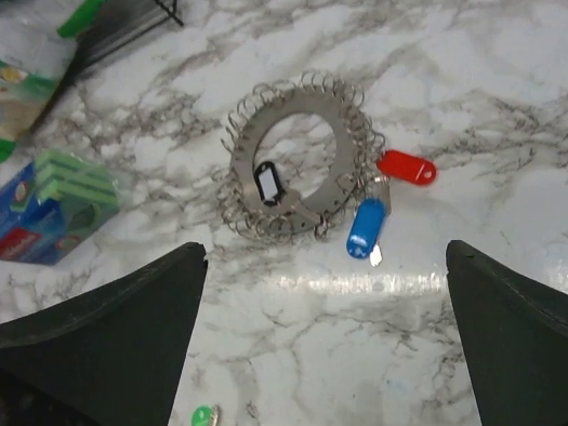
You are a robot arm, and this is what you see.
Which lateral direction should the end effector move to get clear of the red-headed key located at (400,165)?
Left
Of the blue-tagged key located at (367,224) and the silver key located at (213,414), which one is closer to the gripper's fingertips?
The blue-tagged key
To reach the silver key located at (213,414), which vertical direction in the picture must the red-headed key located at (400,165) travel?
Down
